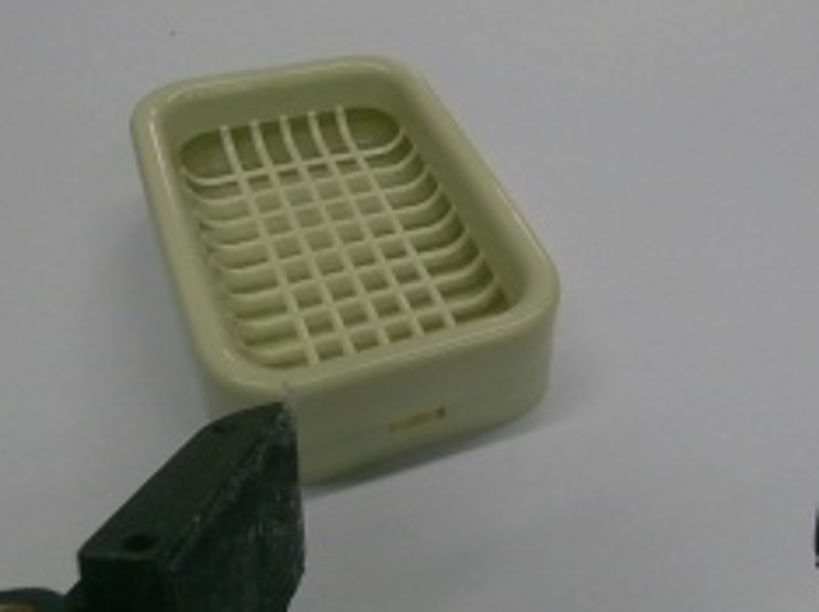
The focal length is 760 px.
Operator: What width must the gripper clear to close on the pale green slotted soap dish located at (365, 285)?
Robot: ~0.085 metres
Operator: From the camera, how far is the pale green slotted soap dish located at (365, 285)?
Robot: ~0.200 metres
